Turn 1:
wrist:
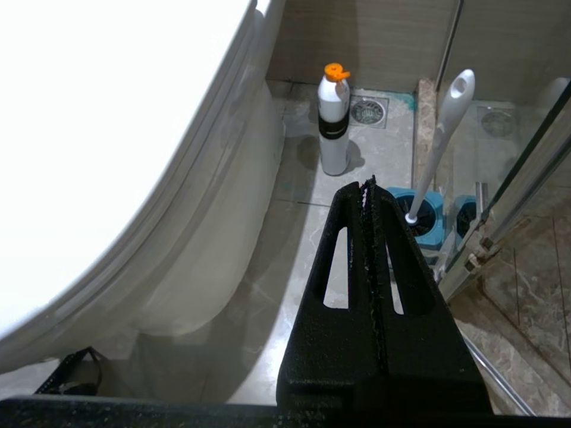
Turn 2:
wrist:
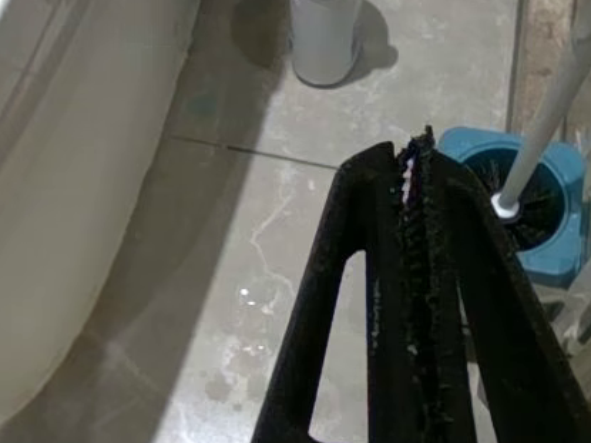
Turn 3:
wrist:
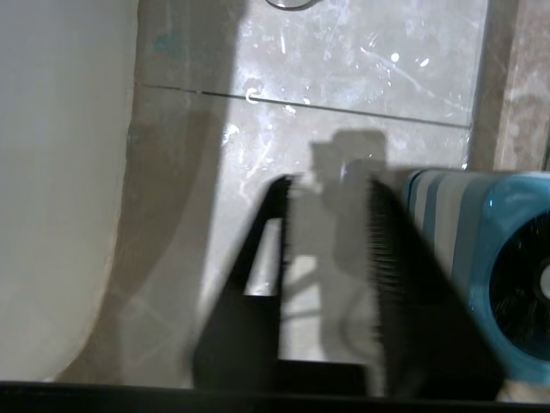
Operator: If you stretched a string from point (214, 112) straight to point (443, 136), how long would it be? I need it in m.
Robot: 0.189 m
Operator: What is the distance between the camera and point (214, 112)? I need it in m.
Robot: 0.293 m
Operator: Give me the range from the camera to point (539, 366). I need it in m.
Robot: 0.151 m
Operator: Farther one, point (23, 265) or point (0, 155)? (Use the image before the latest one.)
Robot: point (23, 265)
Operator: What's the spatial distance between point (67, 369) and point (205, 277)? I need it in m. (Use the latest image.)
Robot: 0.150 m
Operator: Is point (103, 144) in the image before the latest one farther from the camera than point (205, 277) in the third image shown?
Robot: yes
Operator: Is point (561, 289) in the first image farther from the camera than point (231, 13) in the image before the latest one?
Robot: no
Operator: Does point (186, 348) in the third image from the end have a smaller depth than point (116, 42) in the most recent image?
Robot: no
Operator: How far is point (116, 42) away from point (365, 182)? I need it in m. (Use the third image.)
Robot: 0.218 m
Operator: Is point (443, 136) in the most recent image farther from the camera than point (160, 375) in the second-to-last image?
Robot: no
